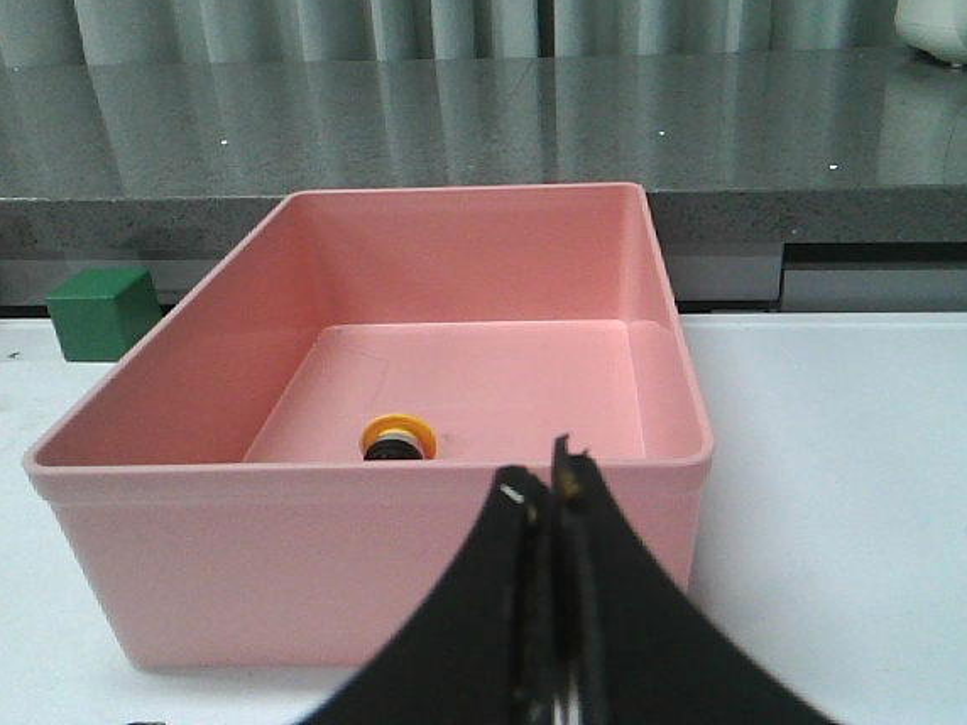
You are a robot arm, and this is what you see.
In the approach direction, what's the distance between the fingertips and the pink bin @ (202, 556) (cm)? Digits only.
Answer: 15.2
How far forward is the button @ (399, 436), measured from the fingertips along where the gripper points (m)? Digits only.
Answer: 0.263
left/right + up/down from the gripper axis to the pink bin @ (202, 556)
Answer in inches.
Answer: left by 4.9, down by 4.8
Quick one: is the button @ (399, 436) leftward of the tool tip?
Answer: Yes
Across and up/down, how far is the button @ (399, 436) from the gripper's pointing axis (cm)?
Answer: left by 7.1, down by 13.7
